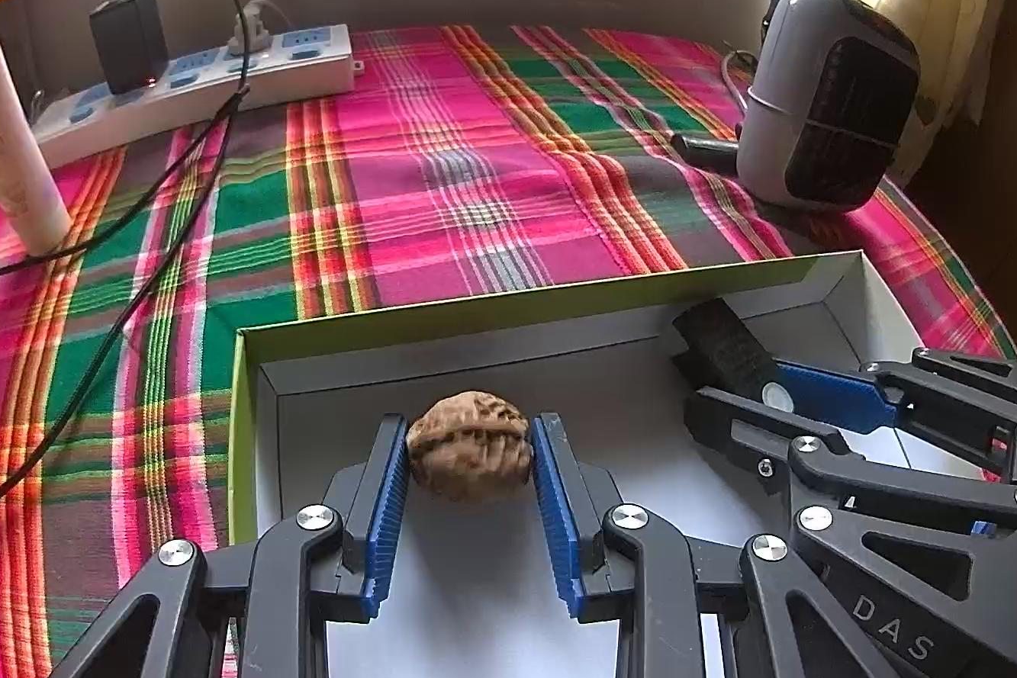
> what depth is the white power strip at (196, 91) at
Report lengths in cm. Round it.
23 cm
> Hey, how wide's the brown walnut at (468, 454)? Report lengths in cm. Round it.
3 cm
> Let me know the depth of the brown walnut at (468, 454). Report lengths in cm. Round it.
10 cm
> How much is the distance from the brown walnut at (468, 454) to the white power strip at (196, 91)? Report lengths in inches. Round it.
11 in
